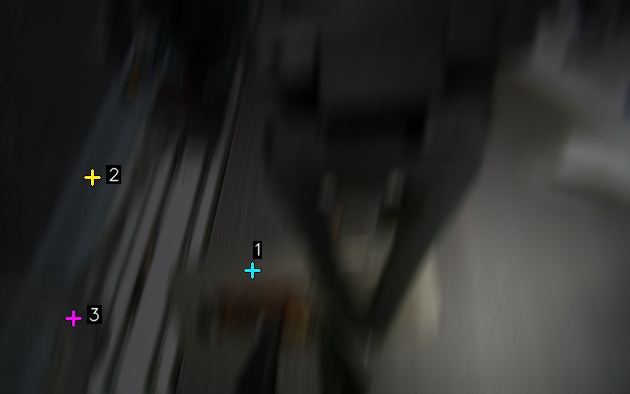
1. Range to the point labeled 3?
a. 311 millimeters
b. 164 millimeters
b.
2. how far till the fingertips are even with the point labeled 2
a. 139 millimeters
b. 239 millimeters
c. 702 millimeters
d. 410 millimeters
a.
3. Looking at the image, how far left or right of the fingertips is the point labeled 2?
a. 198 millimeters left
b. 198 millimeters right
a.
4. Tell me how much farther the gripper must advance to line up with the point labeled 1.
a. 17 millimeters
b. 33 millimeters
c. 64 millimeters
a.
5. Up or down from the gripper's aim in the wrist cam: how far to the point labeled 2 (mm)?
10 millimeters up
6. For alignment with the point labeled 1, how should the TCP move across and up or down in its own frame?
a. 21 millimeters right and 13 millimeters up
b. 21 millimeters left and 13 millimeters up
b.
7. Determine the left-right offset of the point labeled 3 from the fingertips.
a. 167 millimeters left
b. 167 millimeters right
a.
